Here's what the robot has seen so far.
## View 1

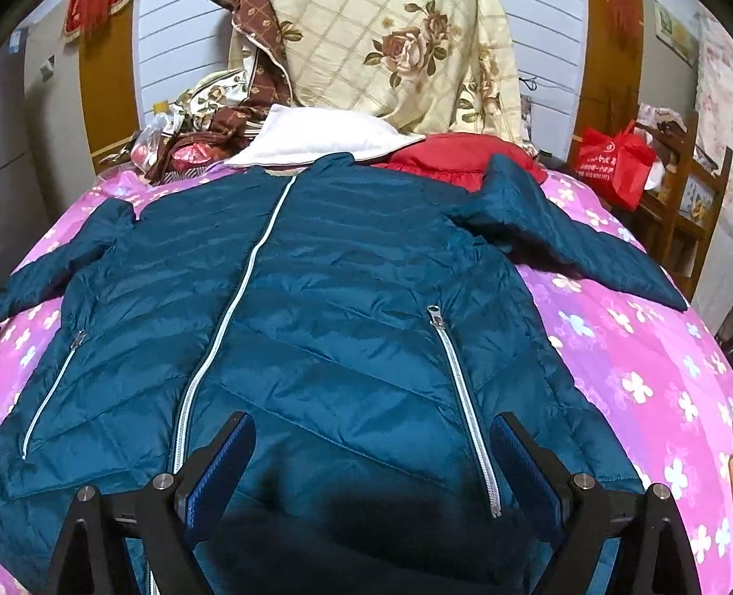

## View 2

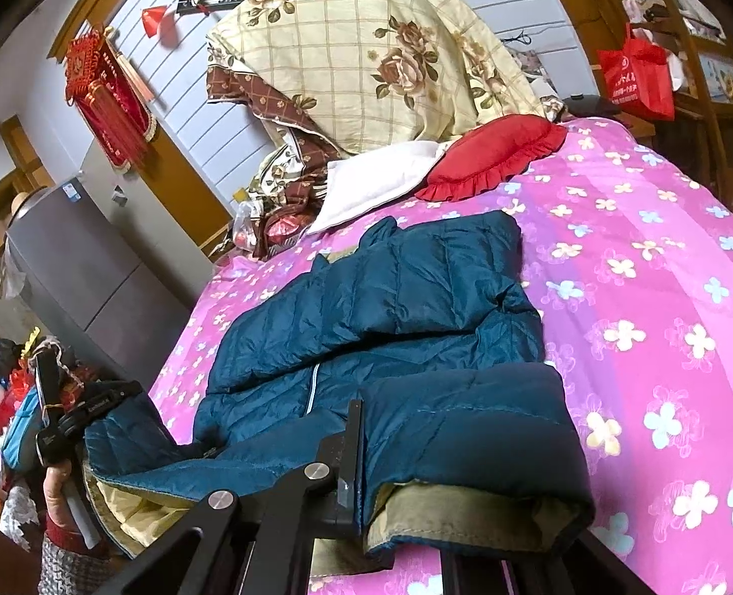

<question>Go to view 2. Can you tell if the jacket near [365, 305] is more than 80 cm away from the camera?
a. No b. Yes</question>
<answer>a.</answer>
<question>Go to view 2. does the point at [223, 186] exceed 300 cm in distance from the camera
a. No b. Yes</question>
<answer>a.</answer>
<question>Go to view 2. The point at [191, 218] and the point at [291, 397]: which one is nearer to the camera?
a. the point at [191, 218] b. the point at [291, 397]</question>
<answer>b.</answer>
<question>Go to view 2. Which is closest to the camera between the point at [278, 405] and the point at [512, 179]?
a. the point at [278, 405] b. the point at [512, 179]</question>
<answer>a.</answer>
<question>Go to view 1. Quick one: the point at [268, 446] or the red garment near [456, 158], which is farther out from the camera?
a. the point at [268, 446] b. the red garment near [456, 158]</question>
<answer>b.</answer>
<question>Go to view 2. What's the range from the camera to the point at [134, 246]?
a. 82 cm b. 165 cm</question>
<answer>b.</answer>
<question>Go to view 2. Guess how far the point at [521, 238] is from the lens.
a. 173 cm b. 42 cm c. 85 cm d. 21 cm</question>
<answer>b.</answer>
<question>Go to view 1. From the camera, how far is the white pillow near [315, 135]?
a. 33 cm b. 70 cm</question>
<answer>b.</answer>
